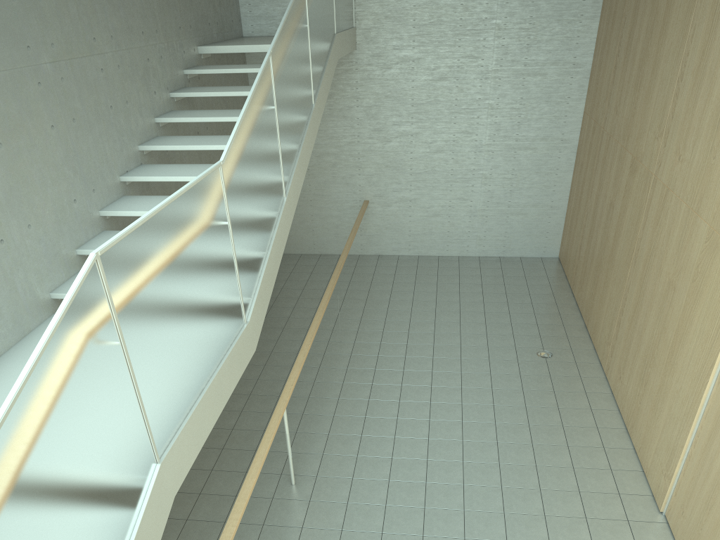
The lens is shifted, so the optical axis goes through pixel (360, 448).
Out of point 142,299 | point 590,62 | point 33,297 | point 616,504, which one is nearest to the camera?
point 142,299

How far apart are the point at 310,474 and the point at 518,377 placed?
272 cm

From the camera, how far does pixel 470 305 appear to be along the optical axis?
26.6 ft

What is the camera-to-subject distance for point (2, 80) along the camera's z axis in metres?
3.82

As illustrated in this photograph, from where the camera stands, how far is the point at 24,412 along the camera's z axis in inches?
75.1

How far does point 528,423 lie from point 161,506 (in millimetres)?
4004

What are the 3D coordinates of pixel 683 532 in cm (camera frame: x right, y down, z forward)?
(240, 62, 442)

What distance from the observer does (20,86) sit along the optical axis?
399 centimetres

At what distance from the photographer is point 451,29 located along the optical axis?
7.86 meters

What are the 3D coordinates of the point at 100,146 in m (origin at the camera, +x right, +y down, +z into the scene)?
(-2.15, -2.50, 4.94)

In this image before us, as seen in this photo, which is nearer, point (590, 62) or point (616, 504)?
point (616, 504)

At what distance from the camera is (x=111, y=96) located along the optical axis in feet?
16.6

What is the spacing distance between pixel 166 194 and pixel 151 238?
4024 mm

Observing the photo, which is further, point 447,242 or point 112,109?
point 447,242

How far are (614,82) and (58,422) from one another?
7371mm

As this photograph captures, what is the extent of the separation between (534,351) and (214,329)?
4591 millimetres

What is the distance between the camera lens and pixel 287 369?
687cm

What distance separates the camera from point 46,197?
430cm

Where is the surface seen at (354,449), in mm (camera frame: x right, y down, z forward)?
(-50, 8, 5613)

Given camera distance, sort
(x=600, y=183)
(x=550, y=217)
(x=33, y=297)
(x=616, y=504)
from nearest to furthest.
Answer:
(x=33, y=297), (x=616, y=504), (x=600, y=183), (x=550, y=217)

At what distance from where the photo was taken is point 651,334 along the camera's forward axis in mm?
5211

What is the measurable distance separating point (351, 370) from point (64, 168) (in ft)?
11.1

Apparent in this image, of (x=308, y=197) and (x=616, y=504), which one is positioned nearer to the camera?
(x=616, y=504)
